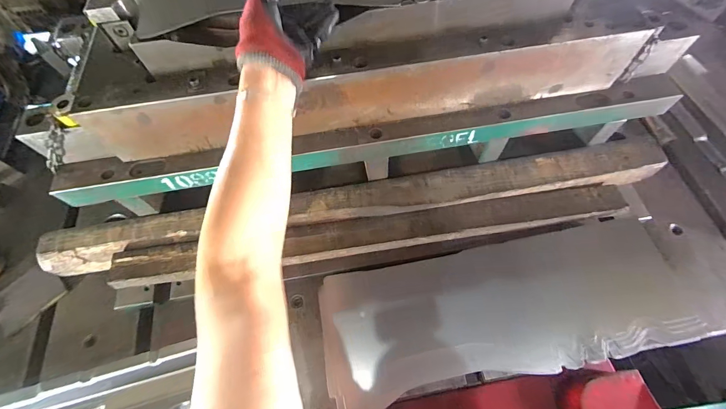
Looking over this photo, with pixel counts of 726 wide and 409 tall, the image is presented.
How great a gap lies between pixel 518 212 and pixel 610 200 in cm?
19.2

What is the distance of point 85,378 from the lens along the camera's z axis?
21.89 inches

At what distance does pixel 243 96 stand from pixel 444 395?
1.908 feet

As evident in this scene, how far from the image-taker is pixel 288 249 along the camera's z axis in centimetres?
60.8

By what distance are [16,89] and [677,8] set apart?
2024mm

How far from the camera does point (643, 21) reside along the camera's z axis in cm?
50.6

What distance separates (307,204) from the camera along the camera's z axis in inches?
25.58

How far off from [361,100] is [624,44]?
1.320 feet

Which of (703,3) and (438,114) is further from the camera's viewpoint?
(703,3)

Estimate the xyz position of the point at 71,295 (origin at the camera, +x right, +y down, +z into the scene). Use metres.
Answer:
(-0.598, 0.187, 0.685)

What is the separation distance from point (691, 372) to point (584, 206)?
153.0cm

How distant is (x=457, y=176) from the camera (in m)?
0.656

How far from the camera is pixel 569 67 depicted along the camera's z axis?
0.534 meters

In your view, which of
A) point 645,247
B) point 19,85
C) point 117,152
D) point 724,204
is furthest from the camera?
point 19,85

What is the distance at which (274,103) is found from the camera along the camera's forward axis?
0.351 m

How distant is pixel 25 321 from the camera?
25.96 inches

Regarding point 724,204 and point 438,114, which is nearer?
point 438,114

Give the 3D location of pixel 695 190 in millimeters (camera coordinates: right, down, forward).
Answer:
(747, -31, 749)

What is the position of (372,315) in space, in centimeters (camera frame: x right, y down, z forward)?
(1.5, 18.7, 56.5)

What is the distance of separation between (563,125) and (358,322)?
1.711 ft

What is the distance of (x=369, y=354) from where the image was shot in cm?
54.9

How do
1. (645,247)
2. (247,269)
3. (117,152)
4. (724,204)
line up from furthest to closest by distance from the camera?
(724,204) > (645,247) > (117,152) > (247,269)

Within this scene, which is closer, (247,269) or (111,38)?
(247,269)
